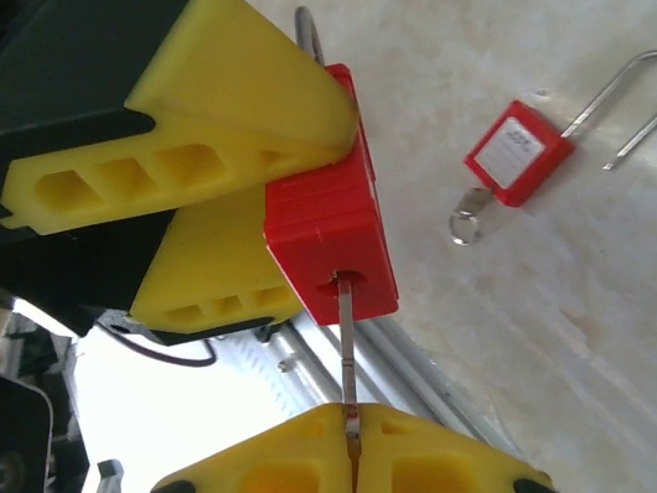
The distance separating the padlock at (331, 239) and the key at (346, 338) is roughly 21 millimetres.
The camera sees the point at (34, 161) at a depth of 81 millimetres.
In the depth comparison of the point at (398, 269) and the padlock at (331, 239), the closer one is the padlock at (331, 239).
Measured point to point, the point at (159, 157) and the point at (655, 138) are 237 millimetres apart.
